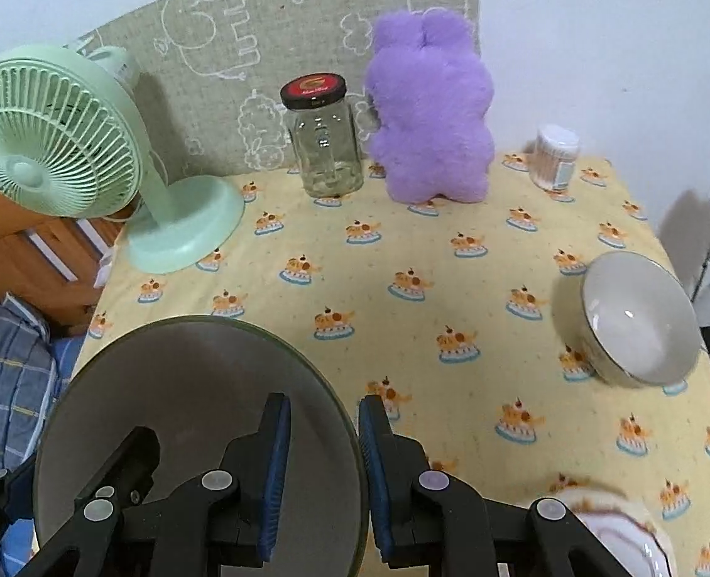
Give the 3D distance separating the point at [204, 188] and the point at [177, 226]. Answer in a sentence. The actual distance between the point at [204, 188] and the point at [177, 226] is close to 7.1 centimeters.
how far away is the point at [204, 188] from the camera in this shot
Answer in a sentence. Seen from the camera, the point at [204, 188] lies at a depth of 48.4 centimeters.
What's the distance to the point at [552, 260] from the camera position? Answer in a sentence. The point at [552, 260] lies at roughly 37.4 centimeters from the camera.
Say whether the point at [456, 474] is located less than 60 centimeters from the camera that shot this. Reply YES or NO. YES
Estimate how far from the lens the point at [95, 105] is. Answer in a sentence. The point at [95, 105] is at a depth of 22.6 centimeters.
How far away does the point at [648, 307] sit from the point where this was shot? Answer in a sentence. The distance between the camera and the point at [648, 307] comes out to 28.4 centimeters.
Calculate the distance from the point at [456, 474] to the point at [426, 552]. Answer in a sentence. A string stretched from the point at [456, 474] to the point at [426, 552] would measure 22.9 centimeters.
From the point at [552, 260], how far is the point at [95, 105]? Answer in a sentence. The estimated distance from the point at [95, 105] to the point at [552, 260] is 44.7 centimeters.
